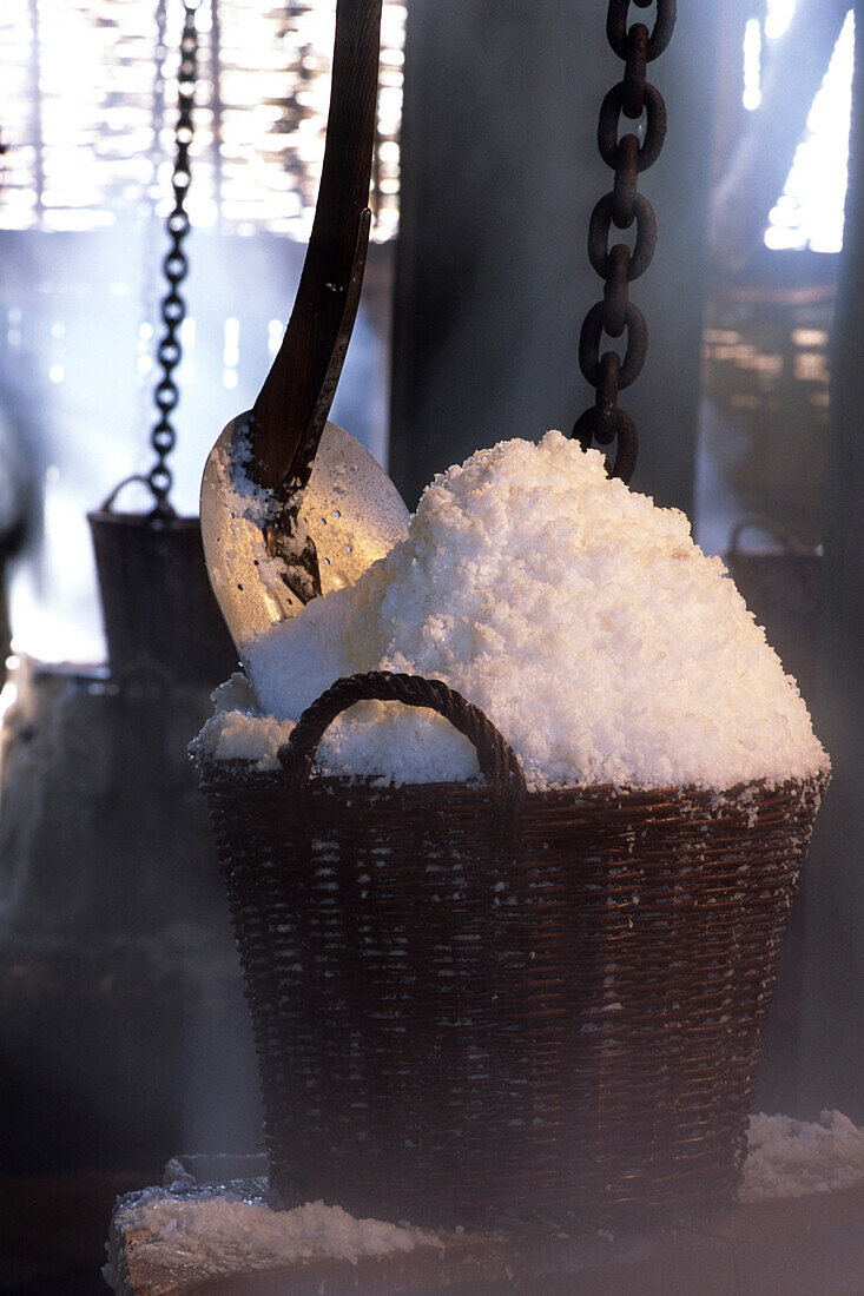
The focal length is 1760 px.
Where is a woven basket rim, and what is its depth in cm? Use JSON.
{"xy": [479, 786], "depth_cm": 121.2}
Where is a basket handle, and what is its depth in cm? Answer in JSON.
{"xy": [411, 696], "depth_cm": 120.7}
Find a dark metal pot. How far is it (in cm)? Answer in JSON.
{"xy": [158, 597], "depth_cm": 280.5}
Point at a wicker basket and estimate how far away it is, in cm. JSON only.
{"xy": [502, 980], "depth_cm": 125.1}
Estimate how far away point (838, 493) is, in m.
1.73
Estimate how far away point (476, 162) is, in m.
2.50
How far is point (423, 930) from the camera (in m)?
1.25
